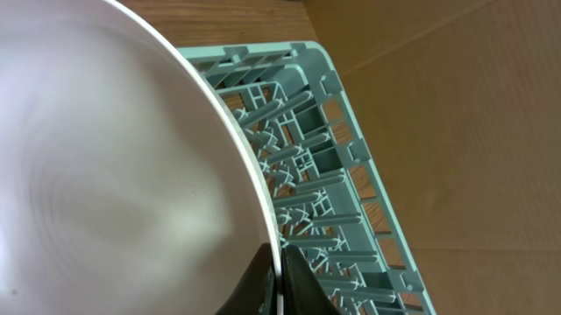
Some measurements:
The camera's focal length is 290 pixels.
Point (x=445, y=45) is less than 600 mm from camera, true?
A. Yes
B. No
A.
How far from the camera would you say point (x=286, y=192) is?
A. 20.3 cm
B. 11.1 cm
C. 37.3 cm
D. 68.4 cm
C.
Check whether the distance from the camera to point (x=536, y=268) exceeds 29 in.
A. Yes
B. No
B.
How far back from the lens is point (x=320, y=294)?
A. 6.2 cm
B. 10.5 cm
A.
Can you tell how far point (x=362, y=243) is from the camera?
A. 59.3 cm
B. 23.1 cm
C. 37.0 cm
C.
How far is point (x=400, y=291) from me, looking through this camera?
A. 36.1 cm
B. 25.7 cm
A.
